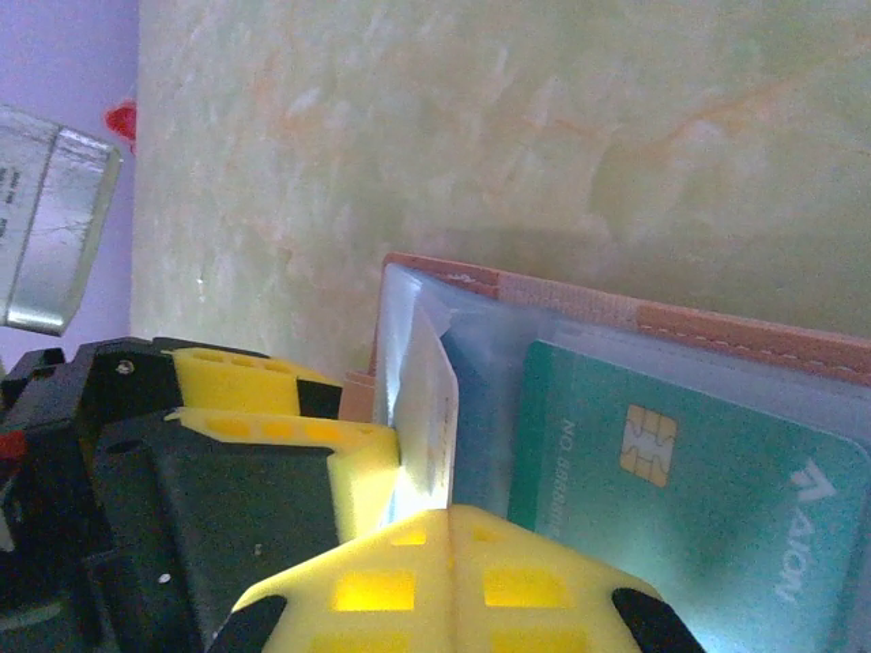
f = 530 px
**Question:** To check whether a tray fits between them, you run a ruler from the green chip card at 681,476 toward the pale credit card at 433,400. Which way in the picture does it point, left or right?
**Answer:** left

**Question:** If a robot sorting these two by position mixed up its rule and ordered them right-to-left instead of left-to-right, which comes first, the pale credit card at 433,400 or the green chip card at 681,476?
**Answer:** the green chip card

